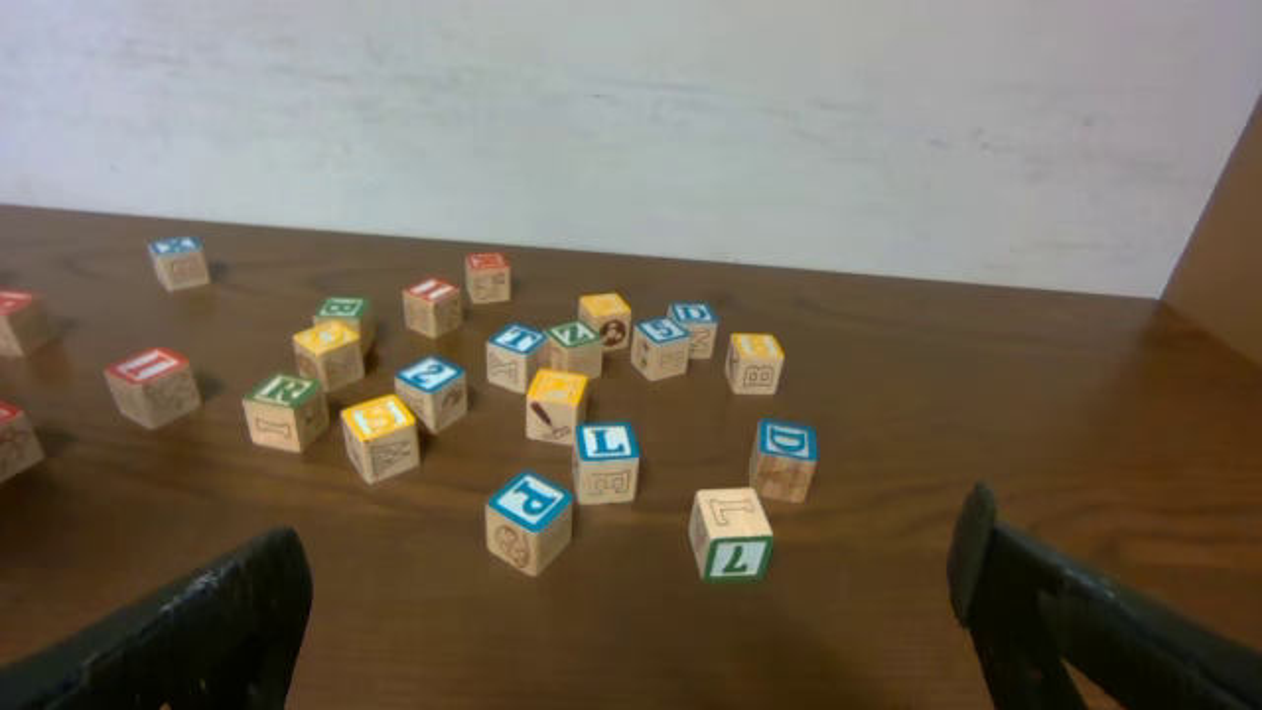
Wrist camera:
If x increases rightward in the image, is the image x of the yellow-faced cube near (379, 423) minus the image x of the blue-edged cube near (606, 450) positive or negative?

negative

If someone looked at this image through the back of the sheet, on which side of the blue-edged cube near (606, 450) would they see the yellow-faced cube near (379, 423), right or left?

right

